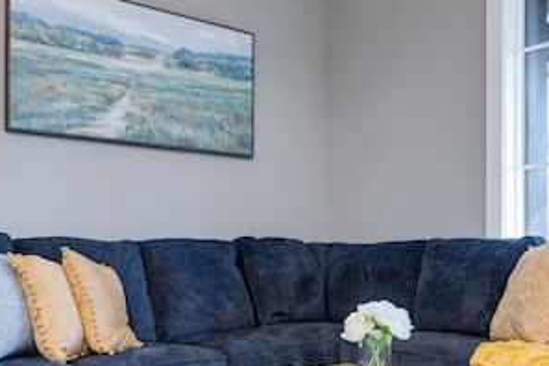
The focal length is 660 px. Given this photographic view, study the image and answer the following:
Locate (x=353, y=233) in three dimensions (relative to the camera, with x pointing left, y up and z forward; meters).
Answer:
(-0.48, -0.32, 4.05)

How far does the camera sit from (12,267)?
7.63 feet

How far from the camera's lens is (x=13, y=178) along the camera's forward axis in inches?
116

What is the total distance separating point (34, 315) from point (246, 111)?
1.94 m

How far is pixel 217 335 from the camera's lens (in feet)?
9.33

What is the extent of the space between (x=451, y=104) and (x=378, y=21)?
2.47 feet

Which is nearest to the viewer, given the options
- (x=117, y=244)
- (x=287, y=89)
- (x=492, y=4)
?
(x=117, y=244)

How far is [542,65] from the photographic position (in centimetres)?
340

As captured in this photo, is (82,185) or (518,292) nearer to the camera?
(518,292)

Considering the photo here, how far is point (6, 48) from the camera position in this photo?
298cm

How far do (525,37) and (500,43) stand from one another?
0.15 meters

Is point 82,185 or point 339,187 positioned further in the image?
point 339,187

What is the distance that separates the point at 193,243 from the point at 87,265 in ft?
2.58

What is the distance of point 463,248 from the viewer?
305cm

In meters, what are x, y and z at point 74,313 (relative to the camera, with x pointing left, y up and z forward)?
(0.72, -0.47, 2.29)

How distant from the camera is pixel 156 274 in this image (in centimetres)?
295

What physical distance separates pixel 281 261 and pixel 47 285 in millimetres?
1401

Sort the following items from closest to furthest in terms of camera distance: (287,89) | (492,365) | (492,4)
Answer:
(492,365), (492,4), (287,89)

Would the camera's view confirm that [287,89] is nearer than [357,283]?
No

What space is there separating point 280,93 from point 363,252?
1.16 meters

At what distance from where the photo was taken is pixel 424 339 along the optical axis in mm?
2659

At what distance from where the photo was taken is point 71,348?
2219 millimetres

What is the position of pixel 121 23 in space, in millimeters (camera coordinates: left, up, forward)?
(765, 780, 3354)
